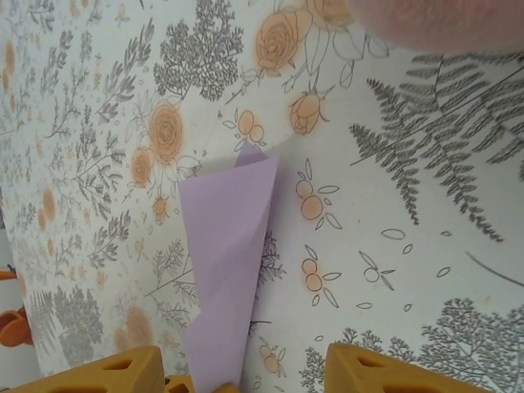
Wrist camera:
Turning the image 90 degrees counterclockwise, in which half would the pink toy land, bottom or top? Top
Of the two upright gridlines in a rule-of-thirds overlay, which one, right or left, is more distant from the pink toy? Left
